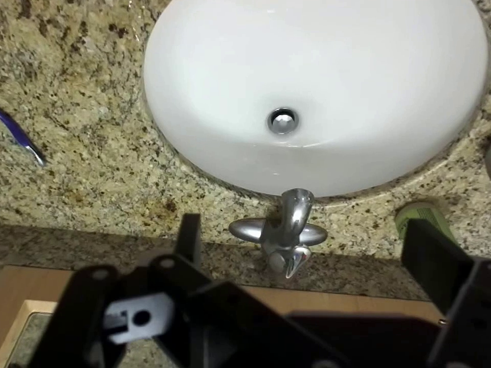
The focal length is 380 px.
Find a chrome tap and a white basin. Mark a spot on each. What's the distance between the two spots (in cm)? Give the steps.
Chrome tap: at (286, 238), depth ≈ 53.8 cm
White basin: at (372, 64), depth ≈ 44.8 cm
Gap in the image plane ≈ 23.9 cm
Depth gap = 53.8 - 44.8 = 9.0 cm
Straight-line distance = sqrt(gap in the image plane^2 + depth gap^2) = sqrt(23.9^2 + 9.0^2) = 25.5 cm
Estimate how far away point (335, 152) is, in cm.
54.5
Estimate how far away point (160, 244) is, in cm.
64.4
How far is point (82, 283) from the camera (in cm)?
10.2
